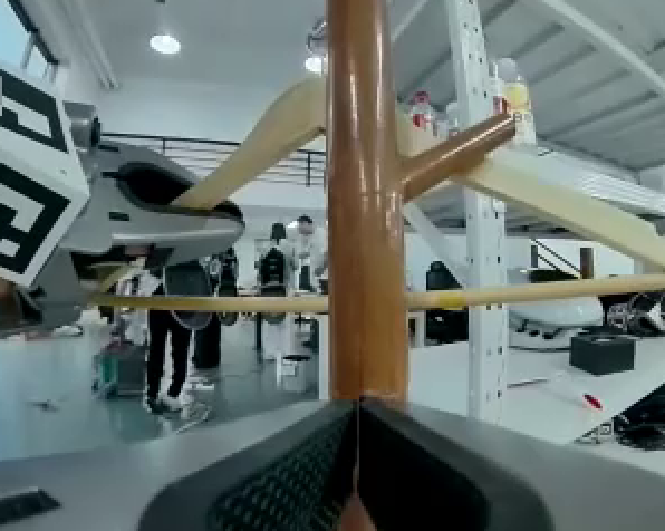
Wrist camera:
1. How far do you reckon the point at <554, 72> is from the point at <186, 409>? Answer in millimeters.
3010 millimeters
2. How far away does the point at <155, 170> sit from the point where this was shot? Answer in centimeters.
21.3 centimeters
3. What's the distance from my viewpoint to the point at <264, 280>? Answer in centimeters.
409.3 centimeters
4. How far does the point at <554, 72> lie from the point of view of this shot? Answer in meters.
0.789 meters
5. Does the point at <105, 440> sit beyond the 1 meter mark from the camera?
Yes
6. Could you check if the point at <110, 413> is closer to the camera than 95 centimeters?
No
